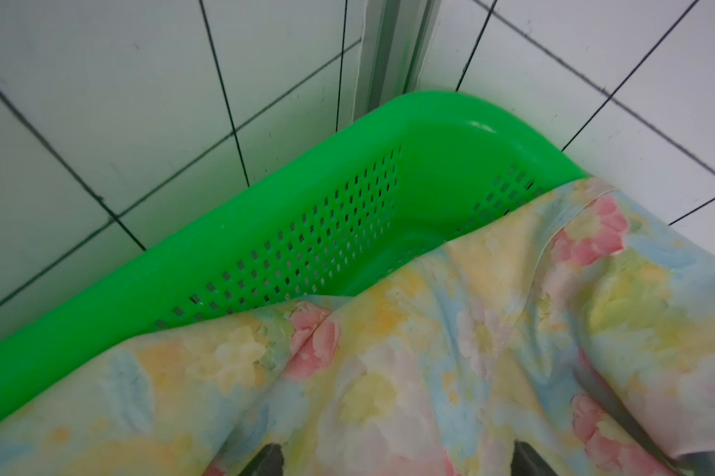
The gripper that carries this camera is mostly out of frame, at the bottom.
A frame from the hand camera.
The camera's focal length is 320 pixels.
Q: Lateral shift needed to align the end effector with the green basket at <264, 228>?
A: Probably 5.4 cm to the left.
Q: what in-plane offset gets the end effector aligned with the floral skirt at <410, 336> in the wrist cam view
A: Adjust 1.1 cm to the right and 0.3 cm up.
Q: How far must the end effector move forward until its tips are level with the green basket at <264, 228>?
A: Roughly 7.5 cm ahead of the tips.
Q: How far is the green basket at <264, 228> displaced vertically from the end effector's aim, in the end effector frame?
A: Move 4.2 cm up.
